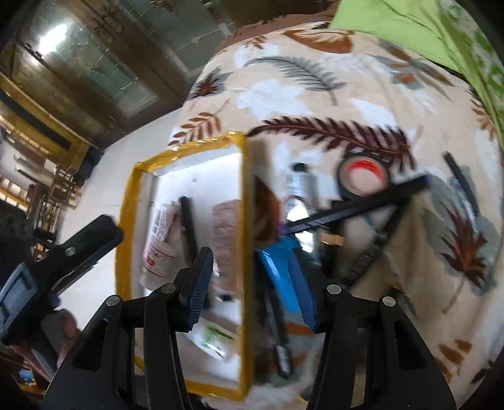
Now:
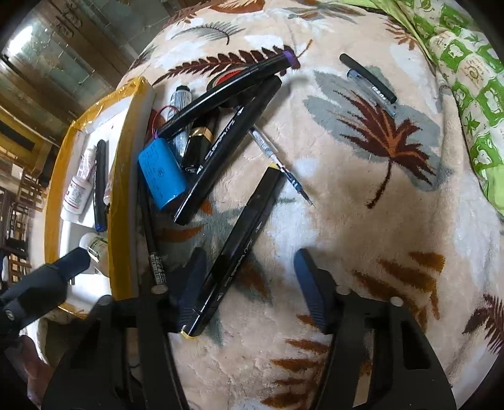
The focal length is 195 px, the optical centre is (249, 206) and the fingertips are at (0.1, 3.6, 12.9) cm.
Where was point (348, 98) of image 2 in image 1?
[449, 211]
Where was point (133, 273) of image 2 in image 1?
[252, 357]
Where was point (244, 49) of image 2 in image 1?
[358, 122]
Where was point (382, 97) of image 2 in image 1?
[470, 209]
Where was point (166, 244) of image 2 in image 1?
[290, 336]
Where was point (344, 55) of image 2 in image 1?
[448, 156]
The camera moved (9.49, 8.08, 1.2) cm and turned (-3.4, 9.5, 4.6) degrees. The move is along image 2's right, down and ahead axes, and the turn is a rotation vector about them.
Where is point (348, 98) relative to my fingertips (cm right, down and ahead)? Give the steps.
Match in image 1: (449, 211)
Lens distortion: too large to triangulate
Depth by eye ≈ 14.2 cm
Right of the camera ≈ 9.1 cm
Down from the camera ≈ -9.9 cm
From the fingertips = (right, down, depth) − fingertips = (9.1, -9.9, 14.2) − (0.1, 3.6, 12.9) = (9.0, -13.5, 1.3) cm
Between the fingers? no
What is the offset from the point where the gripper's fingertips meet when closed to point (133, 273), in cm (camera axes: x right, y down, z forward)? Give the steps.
Match in image 1: (252, 357)
Lens distortion: too large to triangulate
Depth by eye ≈ 14.4 cm
Right of the camera ≈ -10.4 cm
Down from the camera ≈ 6.0 cm
From the fingertips = (right, down, depth) − fingertips = (-10.4, 6.0, 14.4) − (0.1, 3.6, 12.9) = (-10.5, 2.4, 1.5) cm
Between the fingers? no
